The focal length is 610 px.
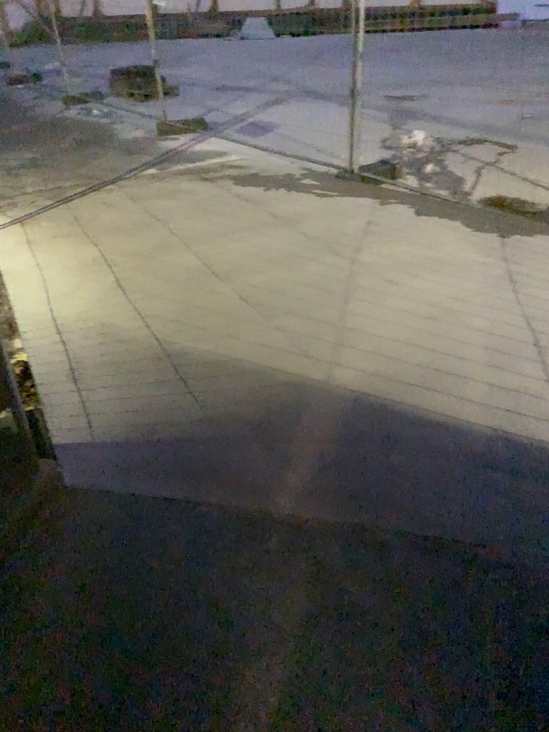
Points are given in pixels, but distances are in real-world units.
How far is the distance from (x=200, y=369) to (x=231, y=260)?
145 centimetres

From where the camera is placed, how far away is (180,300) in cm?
353

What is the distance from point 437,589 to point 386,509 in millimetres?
326

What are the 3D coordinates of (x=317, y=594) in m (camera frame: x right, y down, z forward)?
(0.12, 0.64, 1.64)

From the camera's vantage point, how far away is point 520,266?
3736 millimetres

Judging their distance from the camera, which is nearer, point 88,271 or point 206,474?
point 206,474

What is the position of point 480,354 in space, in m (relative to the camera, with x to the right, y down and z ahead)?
(0.96, -0.02, 2.79)

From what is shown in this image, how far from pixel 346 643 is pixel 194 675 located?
378 millimetres

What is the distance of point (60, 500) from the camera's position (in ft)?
6.59

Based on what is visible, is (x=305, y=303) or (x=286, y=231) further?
(x=286, y=231)

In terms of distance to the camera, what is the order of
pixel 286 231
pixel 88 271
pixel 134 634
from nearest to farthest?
1. pixel 134 634
2. pixel 88 271
3. pixel 286 231

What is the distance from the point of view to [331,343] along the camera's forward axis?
295 cm

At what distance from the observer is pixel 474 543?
1769 mm

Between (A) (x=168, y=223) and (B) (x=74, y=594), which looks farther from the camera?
(A) (x=168, y=223)

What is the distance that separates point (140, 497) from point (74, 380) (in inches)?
37.5

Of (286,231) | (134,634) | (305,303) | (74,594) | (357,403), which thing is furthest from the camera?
(286,231)

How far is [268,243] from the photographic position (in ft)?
14.1

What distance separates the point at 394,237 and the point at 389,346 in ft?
5.27

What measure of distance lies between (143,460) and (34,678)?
83 centimetres

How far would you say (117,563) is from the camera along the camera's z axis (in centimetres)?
177

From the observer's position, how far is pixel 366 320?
10.4 ft

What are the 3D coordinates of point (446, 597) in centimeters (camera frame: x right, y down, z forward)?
(46, 64, 161)

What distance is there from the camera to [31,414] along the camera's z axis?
7.09ft
